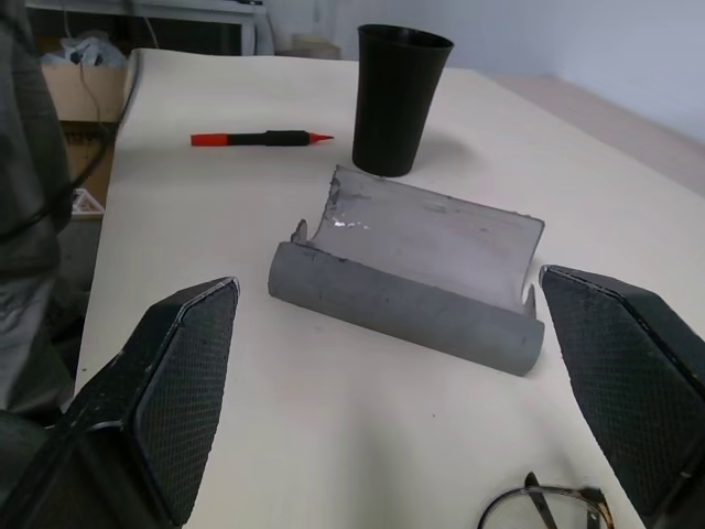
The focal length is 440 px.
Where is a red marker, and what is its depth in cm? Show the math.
Position in the image: (272, 138)
Endpoints: (191, 138), (332, 138)
Size in the image = 332 - 191 = 141 px
Actual size ≈ 14.0 cm
Distance = focal length × actual size / size in the image = 440 × 14.0 / 141 = 43.7 cm
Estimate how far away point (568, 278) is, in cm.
8.9
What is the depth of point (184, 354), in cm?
7.0
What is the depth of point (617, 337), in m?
0.073
